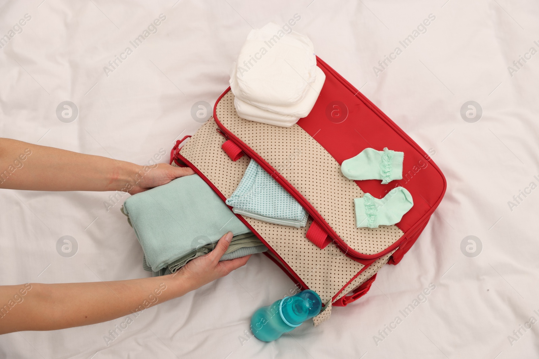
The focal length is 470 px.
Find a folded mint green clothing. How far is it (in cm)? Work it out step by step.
Location: (179, 219)
Edge pixels: (133, 226), (231, 211)
Span in the image = √((231 - 133)² + (226 - 211)²) = 99 px
Actual span ≈ 16.1 cm
Depth = focal length · actual span / span in the image = 470 · 16.1 / 99 = 76.4 cm
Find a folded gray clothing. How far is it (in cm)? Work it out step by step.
Location: (230, 253)
Edge pixels: (144, 270), (261, 242)
Span in the image = √((261 - 144)² + (270 - 242)²) = 120 px
Actual span ≈ 20.4 cm
Depth = focal length · actual span / span in the image = 470 · 20.4 / 120 = 79.9 cm
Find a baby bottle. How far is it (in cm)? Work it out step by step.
Location: (285, 315)
Edge pixels: (252, 331), (319, 297)
Span in the image = √((319 - 252)² + (331 - 297)²) = 75 px
Actual span ≈ 12.3 cm
Depth = focal length · actual span / span in the image = 470 · 12.3 / 75 = 77.1 cm
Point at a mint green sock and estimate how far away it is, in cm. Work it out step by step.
Location: (374, 166)
Edge pixels: (341, 168), (402, 164)
Span in the image = √((402 - 341)² + (168 - 164)²) = 61 px
Actual span ≈ 10.1 cm
Depth = focal length · actual span / span in the image = 470 · 10.1 / 61 = 77.8 cm
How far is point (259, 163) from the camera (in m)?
0.794
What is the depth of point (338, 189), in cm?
77.8
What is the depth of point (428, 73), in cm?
90.5
